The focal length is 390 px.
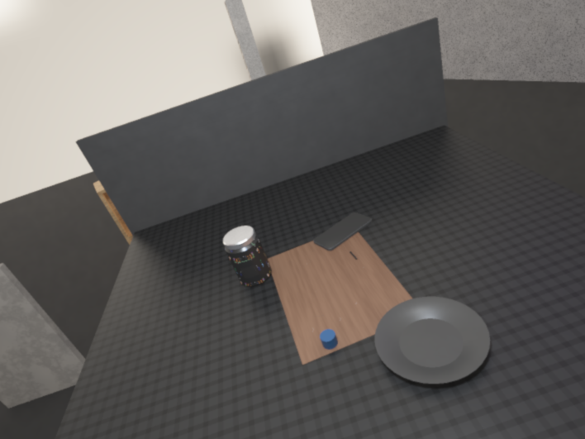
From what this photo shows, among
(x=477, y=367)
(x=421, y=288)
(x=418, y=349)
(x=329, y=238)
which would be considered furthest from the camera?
(x=329, y=238)

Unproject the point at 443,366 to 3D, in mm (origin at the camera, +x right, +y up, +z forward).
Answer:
(218, -213, 562)

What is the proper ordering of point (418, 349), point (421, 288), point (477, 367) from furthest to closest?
point (421, 288) > point (418, 349) > point (477, 367)

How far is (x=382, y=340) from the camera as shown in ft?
2.038

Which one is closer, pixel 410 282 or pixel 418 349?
pixel 418 349

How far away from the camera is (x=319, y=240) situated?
0.922m

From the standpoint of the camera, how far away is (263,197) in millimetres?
1234

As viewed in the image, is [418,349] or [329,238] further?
[329,238]

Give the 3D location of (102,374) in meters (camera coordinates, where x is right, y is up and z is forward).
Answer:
(-0.370, -0.302, 0.769)

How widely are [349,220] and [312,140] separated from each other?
15.38 inches

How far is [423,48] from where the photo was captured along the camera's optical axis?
1.172 metres

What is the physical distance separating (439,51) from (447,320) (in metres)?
0.889

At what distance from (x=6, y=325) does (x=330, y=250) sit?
1498 millimetres

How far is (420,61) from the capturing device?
1189 mm

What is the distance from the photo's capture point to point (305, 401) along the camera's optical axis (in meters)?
0.587

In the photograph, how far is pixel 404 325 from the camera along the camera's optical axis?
645mm

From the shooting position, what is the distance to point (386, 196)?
40.20 inches

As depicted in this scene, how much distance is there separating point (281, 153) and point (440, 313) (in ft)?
2.514

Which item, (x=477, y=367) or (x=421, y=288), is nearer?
(x=477, y=367)

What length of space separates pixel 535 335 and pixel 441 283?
6.74 inches

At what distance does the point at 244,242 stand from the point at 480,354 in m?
0.469

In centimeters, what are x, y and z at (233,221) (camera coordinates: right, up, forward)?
(-17.3, -0.8, 115.2)

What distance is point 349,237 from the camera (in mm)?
908
